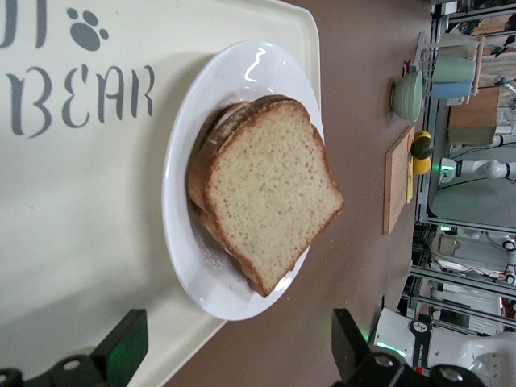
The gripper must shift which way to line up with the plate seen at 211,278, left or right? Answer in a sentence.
That's left.
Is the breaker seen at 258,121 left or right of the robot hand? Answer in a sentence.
No breaker in view, so I can't say.
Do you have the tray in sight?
Yep.
